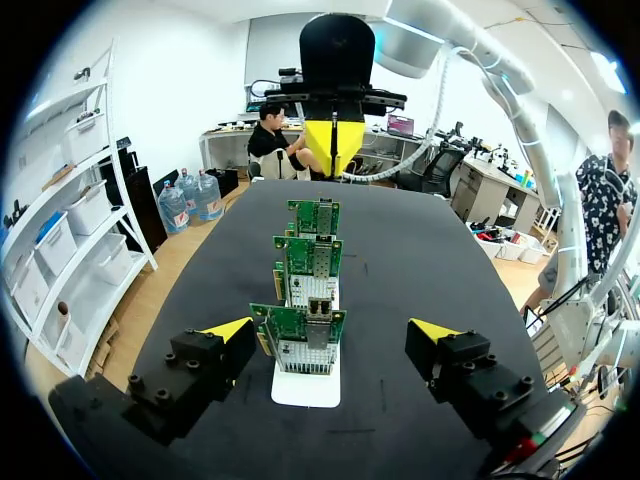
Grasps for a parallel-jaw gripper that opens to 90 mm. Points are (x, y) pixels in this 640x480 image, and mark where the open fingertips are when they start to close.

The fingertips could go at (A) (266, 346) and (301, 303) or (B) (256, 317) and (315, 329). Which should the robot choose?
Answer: A

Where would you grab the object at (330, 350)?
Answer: [[244, 312], [354, 336]]

